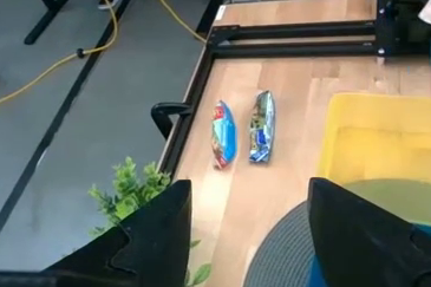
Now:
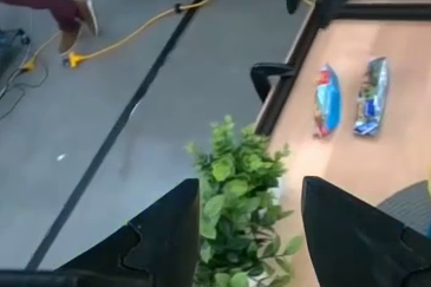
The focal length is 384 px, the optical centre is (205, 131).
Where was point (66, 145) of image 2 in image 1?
out of view
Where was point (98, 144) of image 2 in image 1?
[1, 200]
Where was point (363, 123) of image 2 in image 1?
[256, 151]
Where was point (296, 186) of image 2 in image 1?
[203, 214]
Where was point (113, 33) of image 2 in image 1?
[13, 81]
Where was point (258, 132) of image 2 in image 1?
[162, 170]
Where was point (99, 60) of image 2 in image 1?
out of view
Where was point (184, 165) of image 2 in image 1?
[99, 212]
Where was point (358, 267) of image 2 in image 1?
on the gripper
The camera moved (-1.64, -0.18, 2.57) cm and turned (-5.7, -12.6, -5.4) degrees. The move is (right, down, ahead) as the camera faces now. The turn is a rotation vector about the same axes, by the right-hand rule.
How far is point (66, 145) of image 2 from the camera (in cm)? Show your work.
Same point in image 1: out of view, so can't triangulate
Depth ≈ 217.5 cm
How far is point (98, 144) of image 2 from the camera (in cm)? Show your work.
Same point in image 1: (1, 200)
Lens distortion: small
Corrected for the turn = (1, 200) rotated by (5.7, 12.6, 5.4) degrees = (98, 143)
Parallax in y = 143 − 144 = -1 px, too small to triangulate
Depth ≈ 206.7 cm
